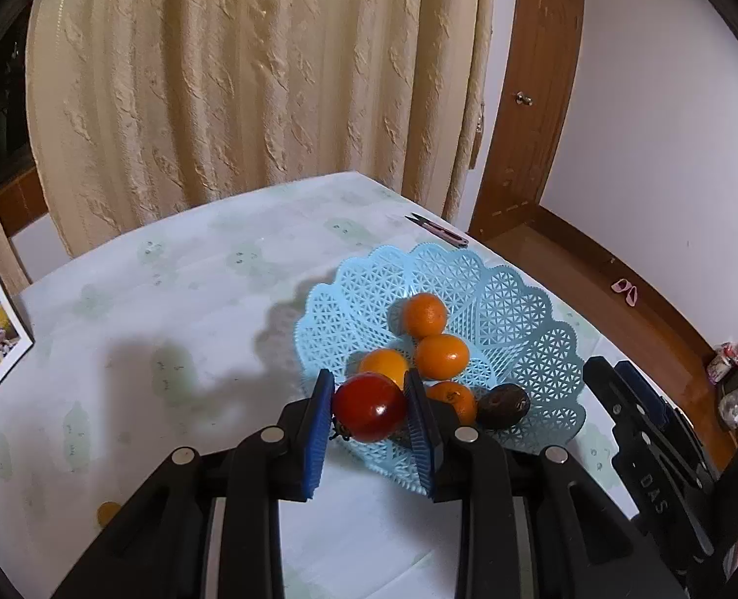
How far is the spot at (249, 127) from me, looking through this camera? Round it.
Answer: 54 cm
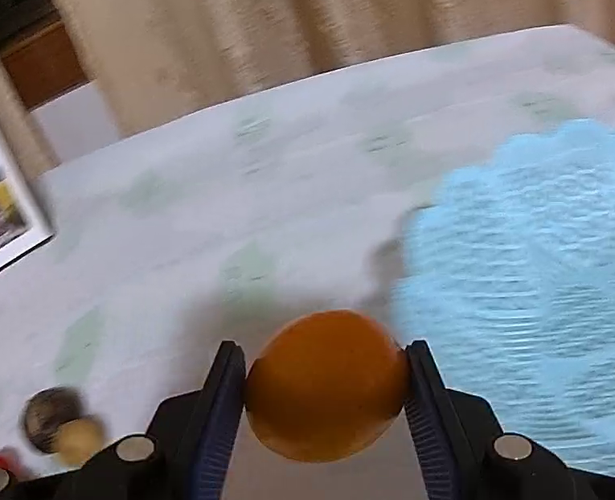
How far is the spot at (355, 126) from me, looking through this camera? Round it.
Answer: 41 cm
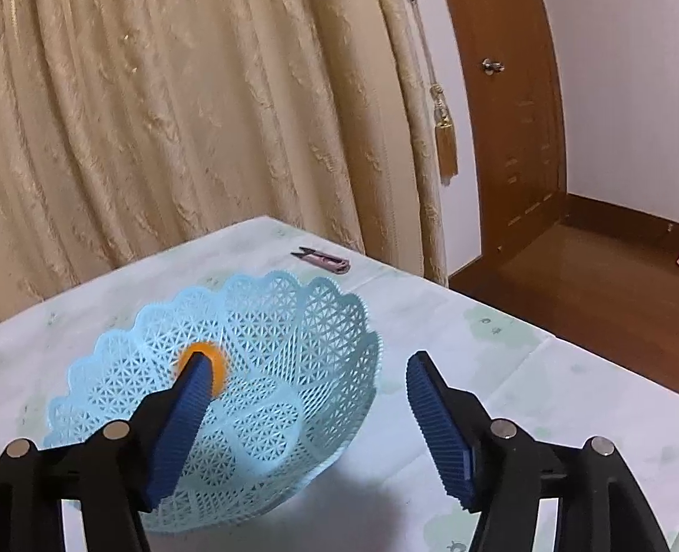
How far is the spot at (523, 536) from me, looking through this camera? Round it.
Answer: 4 cm
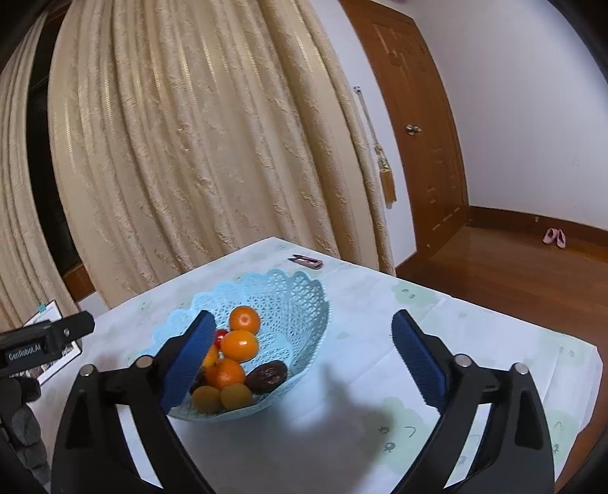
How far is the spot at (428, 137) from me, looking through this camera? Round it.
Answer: 138 cm
